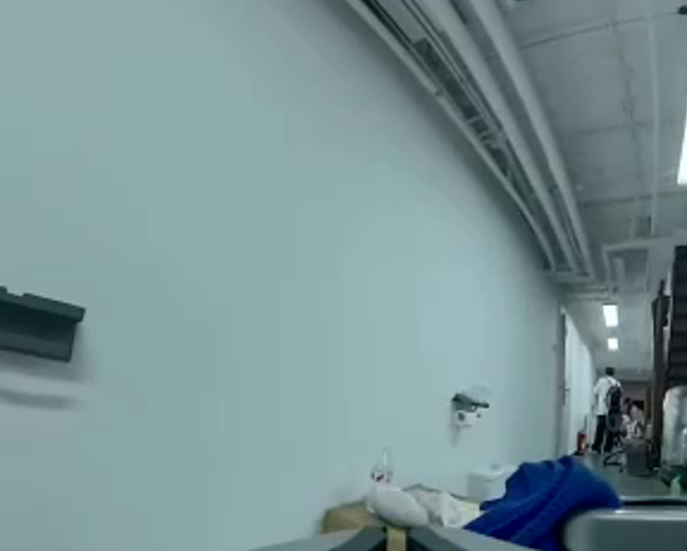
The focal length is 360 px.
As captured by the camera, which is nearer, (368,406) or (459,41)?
(368,406)

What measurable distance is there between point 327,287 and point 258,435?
50.9 cm

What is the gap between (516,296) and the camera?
2.666 metres

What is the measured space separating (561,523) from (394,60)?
1.985 meters

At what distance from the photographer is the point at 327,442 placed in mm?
1062

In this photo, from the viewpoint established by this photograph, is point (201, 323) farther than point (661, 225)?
No

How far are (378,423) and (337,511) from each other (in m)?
0.370

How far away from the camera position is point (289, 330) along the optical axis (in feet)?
3.418

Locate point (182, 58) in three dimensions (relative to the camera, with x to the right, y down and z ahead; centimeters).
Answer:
(-43.6, -58.6, 90.7)

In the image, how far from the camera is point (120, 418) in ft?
2.208

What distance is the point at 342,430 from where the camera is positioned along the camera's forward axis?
43.93 inches

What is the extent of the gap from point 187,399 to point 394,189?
3.801 ft

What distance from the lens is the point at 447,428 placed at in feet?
5.291

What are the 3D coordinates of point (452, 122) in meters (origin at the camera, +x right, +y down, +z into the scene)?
(0.630, -0.952, 2.114)

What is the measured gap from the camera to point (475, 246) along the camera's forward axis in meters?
2.140

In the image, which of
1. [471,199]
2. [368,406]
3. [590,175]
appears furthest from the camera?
[590,175]

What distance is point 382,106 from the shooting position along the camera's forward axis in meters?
1.579

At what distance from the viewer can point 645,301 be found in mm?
3457

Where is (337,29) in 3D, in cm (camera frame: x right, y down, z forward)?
(-5.2, -102.0, 141.2)

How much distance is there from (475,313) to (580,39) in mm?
1664

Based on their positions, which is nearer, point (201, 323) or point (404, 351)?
point (201, 323)

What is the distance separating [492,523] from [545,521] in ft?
0.091

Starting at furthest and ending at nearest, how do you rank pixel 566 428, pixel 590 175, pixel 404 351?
pixel 566 428 > pixel 590 175 > pixel 404 351
